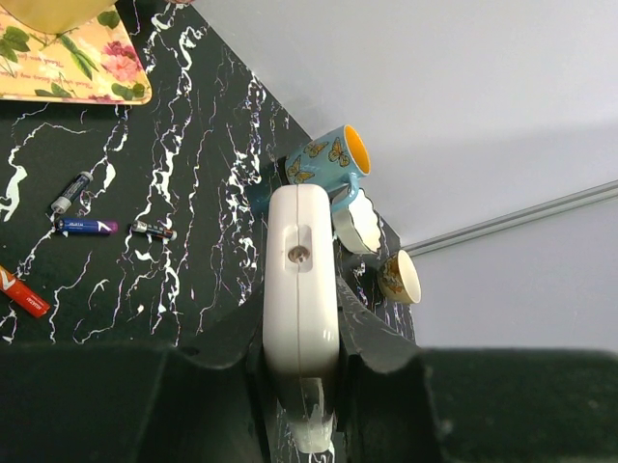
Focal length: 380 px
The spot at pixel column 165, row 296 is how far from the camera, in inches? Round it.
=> 14
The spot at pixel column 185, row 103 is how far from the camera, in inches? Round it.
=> 18
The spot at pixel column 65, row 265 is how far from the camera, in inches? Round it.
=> 11
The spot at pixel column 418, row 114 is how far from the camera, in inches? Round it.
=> 27
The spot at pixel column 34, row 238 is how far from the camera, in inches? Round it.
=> 10
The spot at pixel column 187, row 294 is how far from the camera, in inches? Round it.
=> 14
